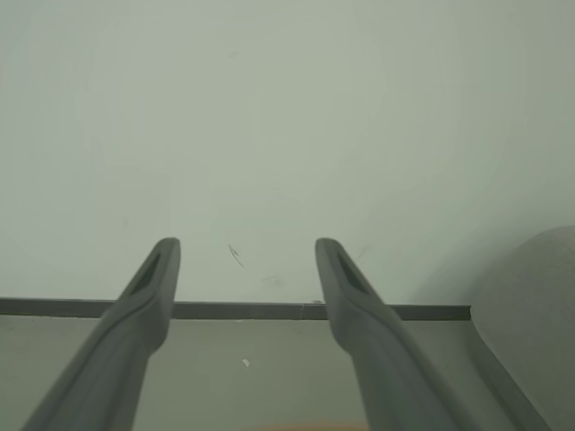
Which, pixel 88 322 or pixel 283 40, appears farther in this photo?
pixel 88 322

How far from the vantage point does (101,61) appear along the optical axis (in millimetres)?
435

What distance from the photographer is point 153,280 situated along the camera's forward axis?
88mm

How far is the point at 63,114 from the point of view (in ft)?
1.53

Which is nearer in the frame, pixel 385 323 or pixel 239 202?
pixel 385 323

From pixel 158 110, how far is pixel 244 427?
49.7cm

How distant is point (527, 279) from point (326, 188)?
13.81 inches

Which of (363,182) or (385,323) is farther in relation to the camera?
(363,182)

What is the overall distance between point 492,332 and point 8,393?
31.28 inches

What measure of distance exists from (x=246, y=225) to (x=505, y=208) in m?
0.49

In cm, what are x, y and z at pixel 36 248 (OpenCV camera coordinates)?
(-46.4, 6.3, 58.7)

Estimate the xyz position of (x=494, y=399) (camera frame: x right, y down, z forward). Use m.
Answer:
(0.377, 0.336, 0.659)

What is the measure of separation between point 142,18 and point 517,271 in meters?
0.69

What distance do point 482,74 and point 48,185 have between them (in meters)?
0.71

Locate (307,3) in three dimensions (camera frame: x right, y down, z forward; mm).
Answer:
(27, -281, 439)

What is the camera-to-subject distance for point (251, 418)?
1.766 feet

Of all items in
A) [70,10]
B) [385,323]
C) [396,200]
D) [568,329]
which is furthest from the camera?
[396,200]

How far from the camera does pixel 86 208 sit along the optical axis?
55.6 centimetres

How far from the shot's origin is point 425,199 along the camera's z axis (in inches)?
25.22

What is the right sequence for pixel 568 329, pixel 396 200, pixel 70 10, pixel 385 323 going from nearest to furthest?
1. pixel 385 323
2. pixel 70 10
3. pixel 568 329
4. pixel 396 200

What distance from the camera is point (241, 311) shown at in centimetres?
70.8

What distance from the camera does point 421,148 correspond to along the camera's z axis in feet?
1.91

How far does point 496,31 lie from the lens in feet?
1.62
